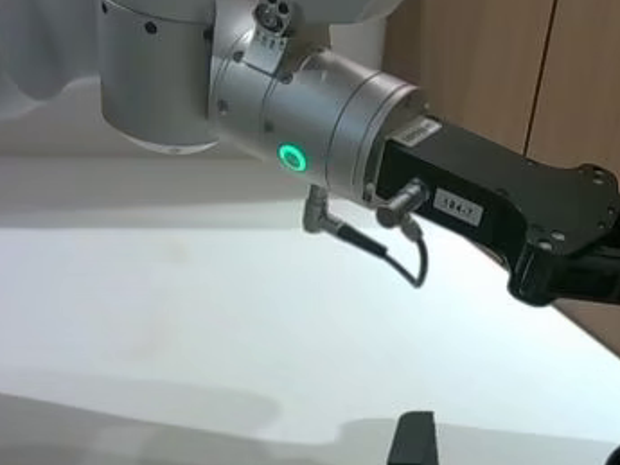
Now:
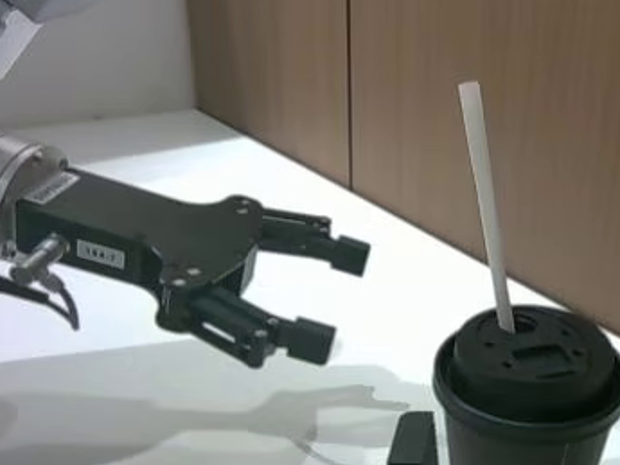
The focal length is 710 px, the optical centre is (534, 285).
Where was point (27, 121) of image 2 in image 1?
[235, 146]
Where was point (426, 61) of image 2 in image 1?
[613, 135]
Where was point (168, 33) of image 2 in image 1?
hidden
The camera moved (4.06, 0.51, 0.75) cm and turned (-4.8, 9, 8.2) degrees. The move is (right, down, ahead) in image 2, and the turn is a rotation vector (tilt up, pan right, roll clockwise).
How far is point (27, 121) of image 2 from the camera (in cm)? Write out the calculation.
In image 1: (235, 146)
Lens distortion: too large to triangulate
Depth ≈ 87.4 cm
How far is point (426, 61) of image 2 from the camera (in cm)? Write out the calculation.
In image 1: (613, 135)
Lens distortion: small
Without the rotation = (613, 135) rotated by (4.8, -9, -8.2) degrees = (475, 70)
Disparity in x = 475 - 426 = 49 px
Pixels from centre = 475 - 534 = -59 px
Depth = (focal length · move right - pixels from centre · move ahead) / disparity = (710 · 4.06 - (-59) · 0.75) / 49 = (2882.6 - (-44.25)) / 49 = 2926.85 / 49 = 59.7 cm
